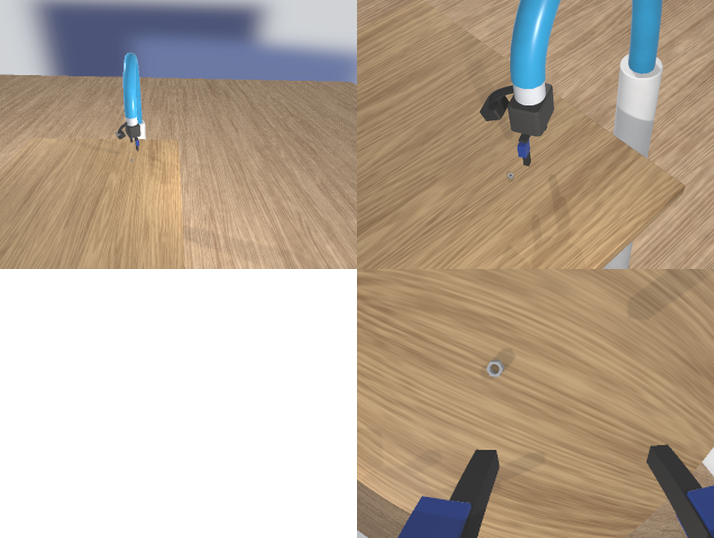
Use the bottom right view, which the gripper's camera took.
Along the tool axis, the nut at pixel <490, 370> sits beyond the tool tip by 4 cm.
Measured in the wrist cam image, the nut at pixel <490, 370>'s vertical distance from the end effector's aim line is 3 cm up.
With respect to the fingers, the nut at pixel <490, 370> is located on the left.
